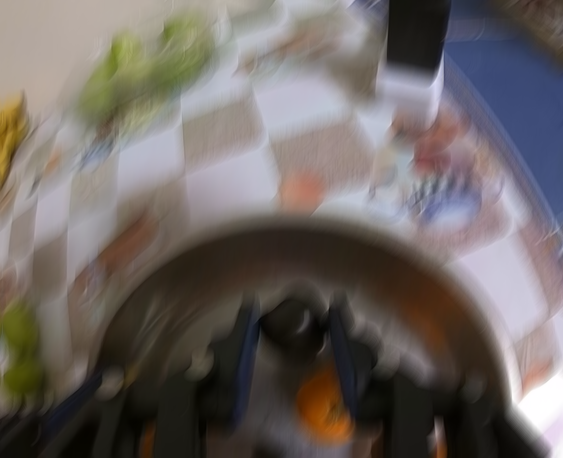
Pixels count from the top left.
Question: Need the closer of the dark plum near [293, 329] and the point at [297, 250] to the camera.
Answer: The dark plum near [293, 329]

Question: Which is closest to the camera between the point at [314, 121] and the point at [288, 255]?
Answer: The point at [288, 255]

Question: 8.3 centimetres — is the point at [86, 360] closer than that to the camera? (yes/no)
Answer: No

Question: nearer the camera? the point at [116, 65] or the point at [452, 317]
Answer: The point at [452, 317]

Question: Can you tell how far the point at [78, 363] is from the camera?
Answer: Approximately 17.4 centimetres

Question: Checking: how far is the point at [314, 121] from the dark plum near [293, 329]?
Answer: Approximately 15.6 centimetres

